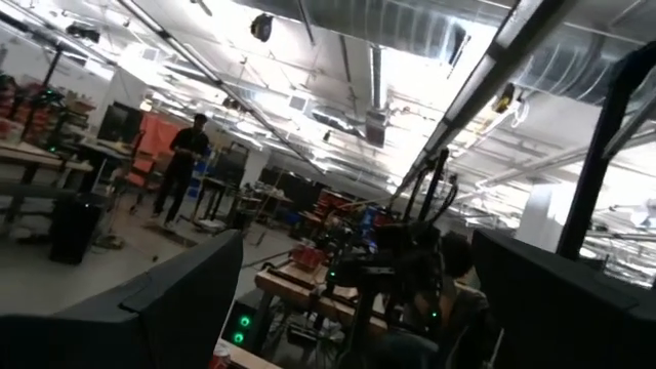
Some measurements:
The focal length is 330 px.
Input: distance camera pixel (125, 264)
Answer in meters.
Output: 3.40
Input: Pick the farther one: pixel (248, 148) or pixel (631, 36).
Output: pixel (248, 148)
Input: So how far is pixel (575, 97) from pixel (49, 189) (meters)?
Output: 4.56
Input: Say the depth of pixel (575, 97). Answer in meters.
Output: 2.35
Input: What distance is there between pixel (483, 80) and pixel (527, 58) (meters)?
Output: 0.33
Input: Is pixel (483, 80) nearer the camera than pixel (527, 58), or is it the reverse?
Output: pixel (527, 58)
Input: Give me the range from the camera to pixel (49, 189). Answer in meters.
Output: 3.15
